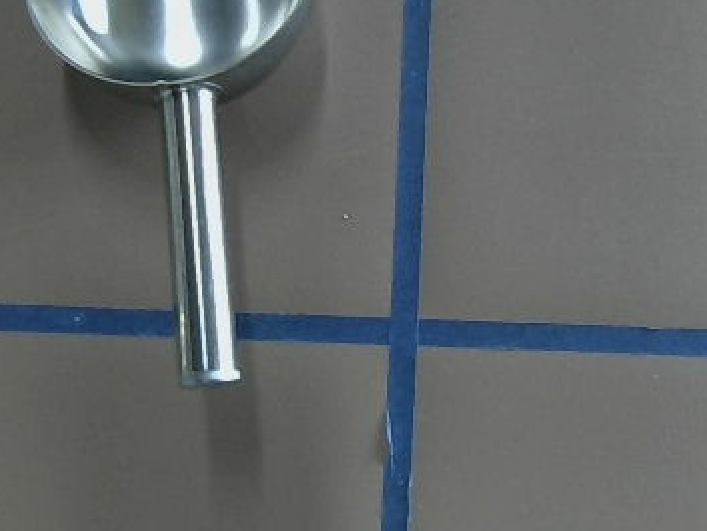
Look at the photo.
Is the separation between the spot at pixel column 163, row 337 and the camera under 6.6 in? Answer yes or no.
No
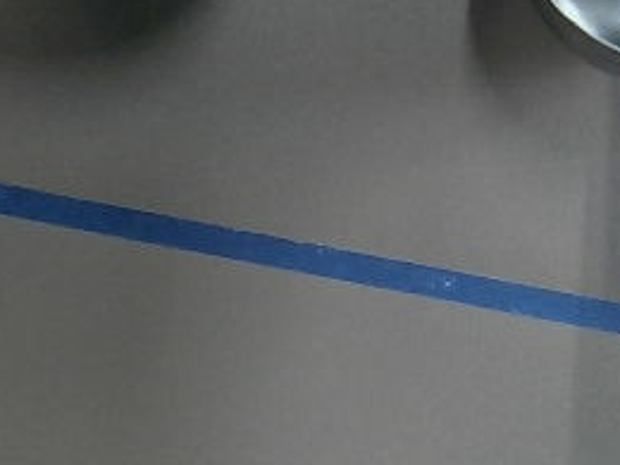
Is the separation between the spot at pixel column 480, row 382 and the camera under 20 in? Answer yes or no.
Yes
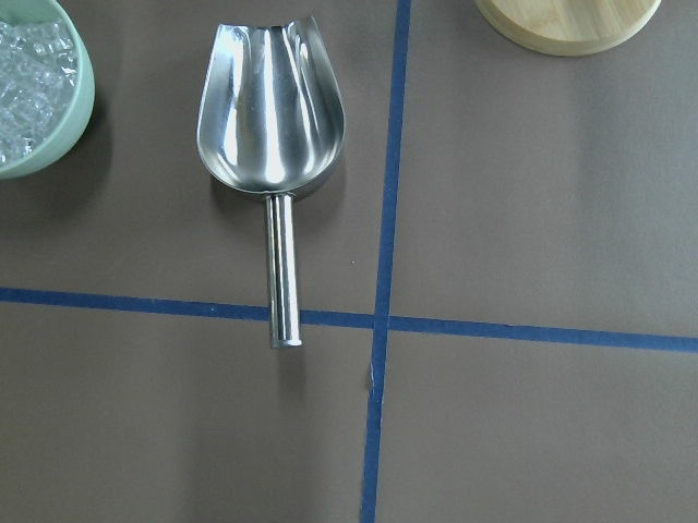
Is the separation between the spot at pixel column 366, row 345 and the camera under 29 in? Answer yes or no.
Yes
